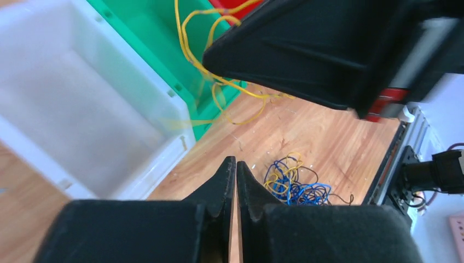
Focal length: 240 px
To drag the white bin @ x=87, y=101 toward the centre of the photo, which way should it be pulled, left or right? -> right
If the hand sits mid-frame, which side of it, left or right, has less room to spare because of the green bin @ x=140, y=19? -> left
